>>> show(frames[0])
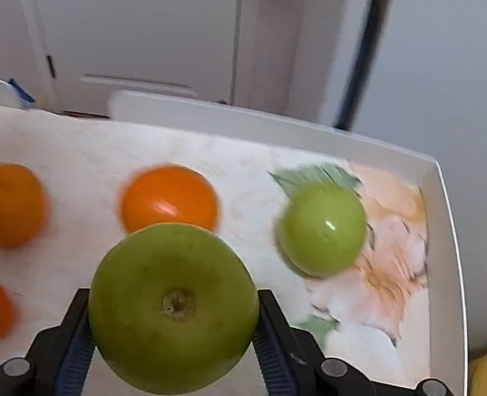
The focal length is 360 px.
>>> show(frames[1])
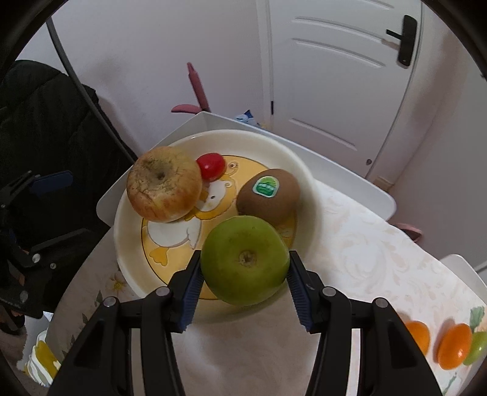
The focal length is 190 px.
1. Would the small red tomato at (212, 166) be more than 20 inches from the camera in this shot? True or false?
false
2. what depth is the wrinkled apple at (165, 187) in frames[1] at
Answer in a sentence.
The depth of the wrinkled apple at (165, 187) in frames[1] is 5.5 inches.
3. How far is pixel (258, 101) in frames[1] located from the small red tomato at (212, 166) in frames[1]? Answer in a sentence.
The Euclidean distance from pixel (258, 101) in frames[1] to the small red tomato at (212, 166) in frames[1] measures 41.8 inches.
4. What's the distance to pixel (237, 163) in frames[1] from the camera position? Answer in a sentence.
The depth of pixel (237, 163) in frames[1] is 8.3 inches.
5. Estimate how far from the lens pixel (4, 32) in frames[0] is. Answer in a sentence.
In camera coordinates, pixel (4, 32) in frames[0] has a depth of 36.9 inches.
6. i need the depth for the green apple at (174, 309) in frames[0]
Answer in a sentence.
The range from the camera to the green apple at (174, 309) in frames[0] is 3.6 inches.
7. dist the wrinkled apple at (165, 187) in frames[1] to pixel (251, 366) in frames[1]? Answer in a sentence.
Measured in 3D, the distance from the wrinkled apple at (165, 187) in frames[1] to pixel (251, 366) in frames[1] is 6.5 inches.
